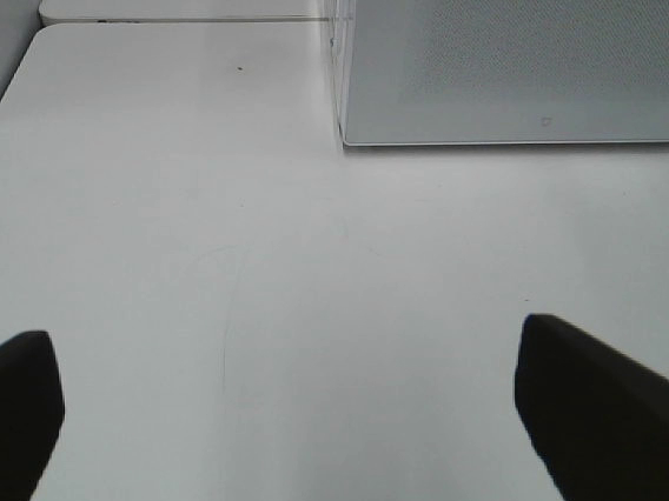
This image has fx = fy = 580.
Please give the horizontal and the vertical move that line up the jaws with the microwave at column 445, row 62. The move is 13.1 cm right and 3.7 cm up.
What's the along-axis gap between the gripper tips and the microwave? Roughly 38.7 cm ahead of the tips.
